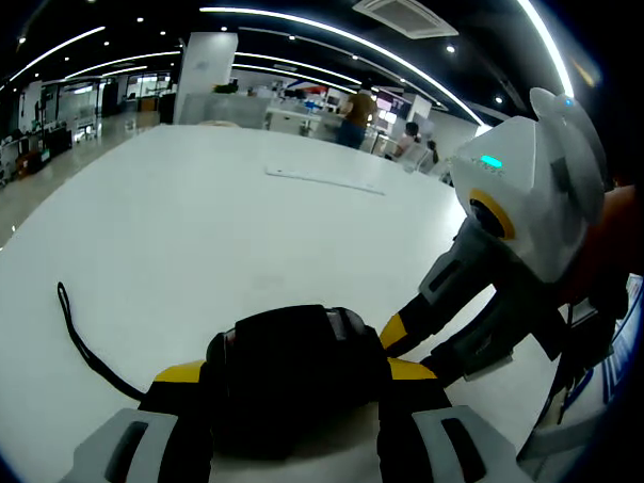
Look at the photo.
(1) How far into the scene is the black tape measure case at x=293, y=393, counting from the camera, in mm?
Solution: I'd say 67 mm.
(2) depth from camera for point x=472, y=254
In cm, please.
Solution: Its depth is about 12 cm.
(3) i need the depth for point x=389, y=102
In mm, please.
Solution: 3641 mm from the camera.
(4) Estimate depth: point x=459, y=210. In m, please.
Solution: Roughly 0.81 m from the viewpoint.
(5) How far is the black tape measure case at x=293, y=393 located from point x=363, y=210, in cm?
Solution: roughly 38 cm
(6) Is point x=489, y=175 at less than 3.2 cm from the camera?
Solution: no
